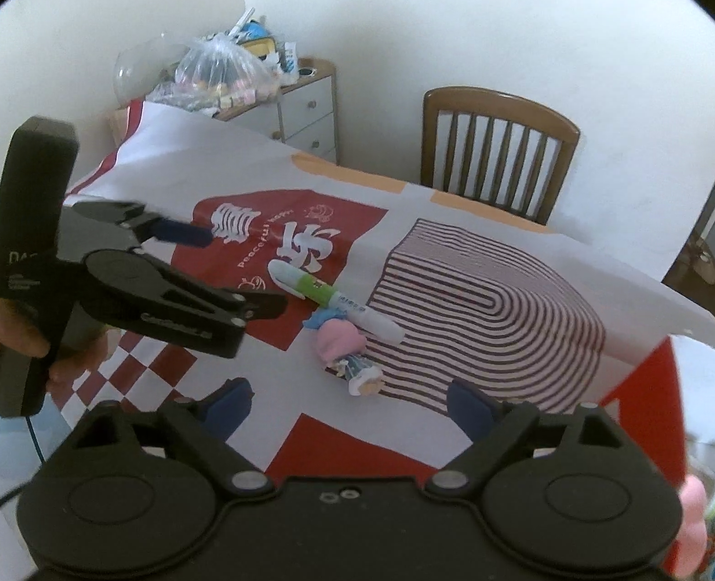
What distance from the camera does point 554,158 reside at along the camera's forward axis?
2.666 feet

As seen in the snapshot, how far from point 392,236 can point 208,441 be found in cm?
30.3

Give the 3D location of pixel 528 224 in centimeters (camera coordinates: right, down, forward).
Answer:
(21.1, -8.3, 37.5)

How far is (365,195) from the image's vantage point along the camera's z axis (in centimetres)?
41.4

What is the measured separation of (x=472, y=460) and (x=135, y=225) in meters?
0.222

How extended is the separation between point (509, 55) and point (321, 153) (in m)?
0.670

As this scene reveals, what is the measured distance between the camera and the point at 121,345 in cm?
25.9

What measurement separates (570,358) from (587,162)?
85.8 cm

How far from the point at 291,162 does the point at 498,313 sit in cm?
37.1

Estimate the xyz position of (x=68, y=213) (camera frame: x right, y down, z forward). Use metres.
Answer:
(-0.171, -0.048, 0.143)

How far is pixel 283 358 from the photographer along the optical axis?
0.844 ft

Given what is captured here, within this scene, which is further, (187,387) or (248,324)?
(248,324)

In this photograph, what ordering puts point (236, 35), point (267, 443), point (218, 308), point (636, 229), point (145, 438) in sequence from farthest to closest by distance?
point (636, 229), point (236, 35), point (267, 443), point (218, 308), point (145, 438)

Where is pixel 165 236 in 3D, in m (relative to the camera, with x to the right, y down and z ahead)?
(-0.142, -0.041, 0.222)

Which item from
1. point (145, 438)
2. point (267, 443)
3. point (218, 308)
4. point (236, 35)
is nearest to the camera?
point (145, 438)

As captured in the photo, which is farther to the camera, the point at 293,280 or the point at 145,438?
the point at 293,280

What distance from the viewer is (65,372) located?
13.8cm

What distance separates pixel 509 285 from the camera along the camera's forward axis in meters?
0.297

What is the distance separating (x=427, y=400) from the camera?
0.227 m

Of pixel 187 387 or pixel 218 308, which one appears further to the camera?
pixel 187 387

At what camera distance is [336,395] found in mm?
235

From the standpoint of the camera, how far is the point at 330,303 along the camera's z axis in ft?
0.906

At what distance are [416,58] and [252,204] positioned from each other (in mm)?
779
